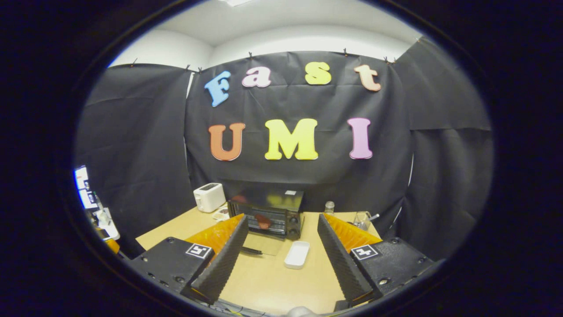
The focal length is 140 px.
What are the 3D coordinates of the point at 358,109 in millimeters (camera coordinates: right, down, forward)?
(528, -408, 803)

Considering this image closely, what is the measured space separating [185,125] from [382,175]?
1.724m

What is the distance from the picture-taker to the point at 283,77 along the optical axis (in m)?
0.894

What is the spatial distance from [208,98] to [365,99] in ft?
4.164

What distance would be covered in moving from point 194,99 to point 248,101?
2.055 feet

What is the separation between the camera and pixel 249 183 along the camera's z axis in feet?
3.306

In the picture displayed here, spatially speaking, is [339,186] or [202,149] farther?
[202,149]

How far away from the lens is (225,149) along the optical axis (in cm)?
102.6

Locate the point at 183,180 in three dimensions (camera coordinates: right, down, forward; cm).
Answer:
(-83.5, 17.7, 97.0)

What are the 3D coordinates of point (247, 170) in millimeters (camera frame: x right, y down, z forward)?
(-251, 73, 1005)

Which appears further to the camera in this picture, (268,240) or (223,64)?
(223,64)

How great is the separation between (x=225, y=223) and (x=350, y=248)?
113mm

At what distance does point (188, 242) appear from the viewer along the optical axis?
0.218 ft

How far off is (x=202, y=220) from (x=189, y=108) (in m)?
1.131

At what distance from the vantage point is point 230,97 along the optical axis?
3.193 feet

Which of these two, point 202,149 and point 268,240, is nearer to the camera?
point 268,240

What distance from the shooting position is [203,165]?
1.069m

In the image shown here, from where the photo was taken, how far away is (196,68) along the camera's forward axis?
0.979 m

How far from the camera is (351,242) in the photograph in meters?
0.082

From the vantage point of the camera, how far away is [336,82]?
81.6cm

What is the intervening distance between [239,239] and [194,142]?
1.234m
